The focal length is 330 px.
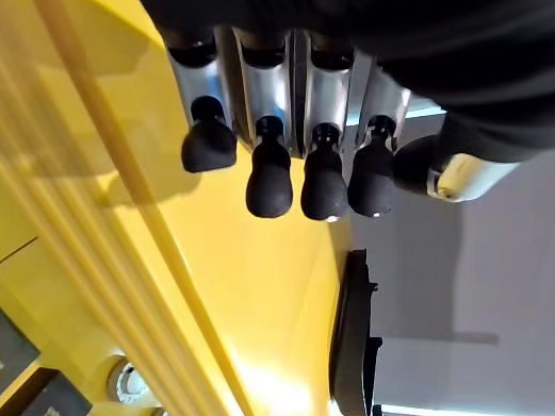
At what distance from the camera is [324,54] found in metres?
0.10

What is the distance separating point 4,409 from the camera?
0.47 meters

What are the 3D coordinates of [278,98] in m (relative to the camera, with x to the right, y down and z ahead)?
(0.001, -0.035, 0.108)

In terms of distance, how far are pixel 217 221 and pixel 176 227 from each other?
38mm

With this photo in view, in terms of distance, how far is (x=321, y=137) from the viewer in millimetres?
115

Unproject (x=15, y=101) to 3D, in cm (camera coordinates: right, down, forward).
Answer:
(-9.1, -3.7, 12.3)

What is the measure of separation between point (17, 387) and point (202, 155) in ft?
1.96

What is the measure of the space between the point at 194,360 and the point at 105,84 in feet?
0.43

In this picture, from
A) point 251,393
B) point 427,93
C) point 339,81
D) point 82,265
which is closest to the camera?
point 427,93

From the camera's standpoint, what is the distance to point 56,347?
1.845 feet

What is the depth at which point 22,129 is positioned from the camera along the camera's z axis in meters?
0.13

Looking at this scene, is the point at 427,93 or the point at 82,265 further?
the point at 82,265

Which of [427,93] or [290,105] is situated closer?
[427,93]

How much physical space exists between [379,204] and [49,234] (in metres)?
0.14

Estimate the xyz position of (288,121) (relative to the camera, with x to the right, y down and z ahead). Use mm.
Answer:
(4, -29, 115)

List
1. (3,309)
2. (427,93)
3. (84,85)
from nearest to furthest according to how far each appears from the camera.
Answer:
1. (427,93)
2. (84,85)
3. (3,309)

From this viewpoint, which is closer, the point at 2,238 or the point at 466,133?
the point at 466,133

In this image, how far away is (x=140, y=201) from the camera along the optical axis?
0.471 feet

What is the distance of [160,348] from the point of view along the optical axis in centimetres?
16.8

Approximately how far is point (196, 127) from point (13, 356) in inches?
21.71

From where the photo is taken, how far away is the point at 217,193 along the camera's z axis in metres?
0.19

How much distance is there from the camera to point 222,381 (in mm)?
183

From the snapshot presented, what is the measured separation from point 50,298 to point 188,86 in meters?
0.60
